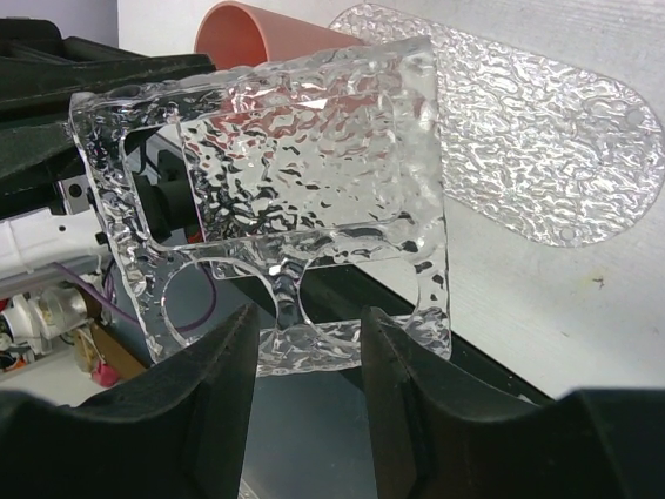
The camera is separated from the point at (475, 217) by 0.373 m.
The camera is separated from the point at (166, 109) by 0.126 m.
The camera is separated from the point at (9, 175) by 0.141 m.
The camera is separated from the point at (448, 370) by 0.089 m.
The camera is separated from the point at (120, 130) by 0.127 m.
